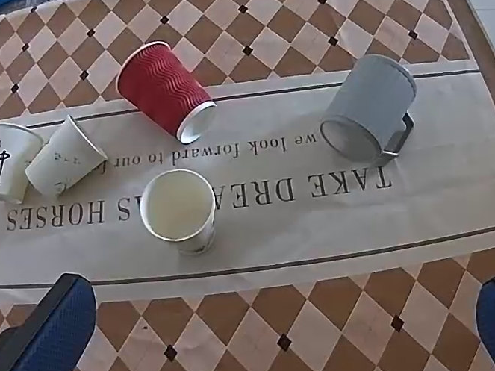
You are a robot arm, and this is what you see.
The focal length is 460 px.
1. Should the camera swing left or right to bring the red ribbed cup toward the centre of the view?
left
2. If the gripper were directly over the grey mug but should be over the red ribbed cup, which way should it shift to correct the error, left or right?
left
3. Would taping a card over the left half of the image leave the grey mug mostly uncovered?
yes
